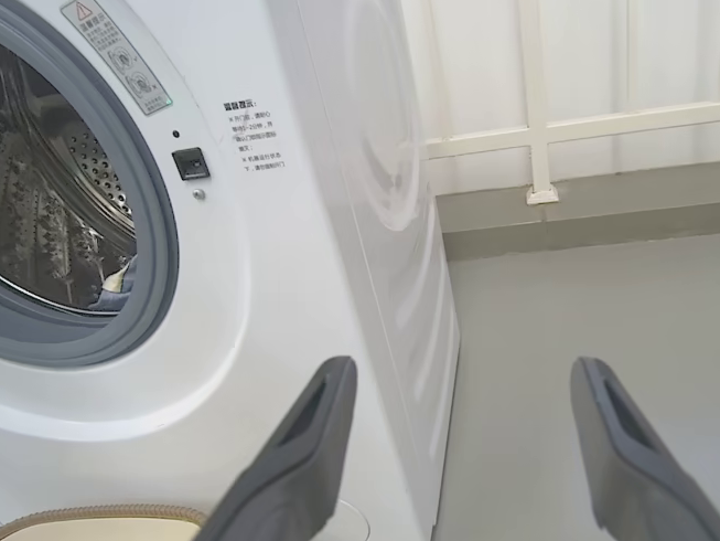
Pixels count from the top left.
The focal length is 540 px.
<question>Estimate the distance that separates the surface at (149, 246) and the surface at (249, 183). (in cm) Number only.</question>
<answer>11.5</answer>
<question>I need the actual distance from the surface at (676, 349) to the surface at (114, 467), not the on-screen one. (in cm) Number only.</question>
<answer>72.2</answer>
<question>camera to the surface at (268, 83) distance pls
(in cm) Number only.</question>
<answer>34.5</answer>
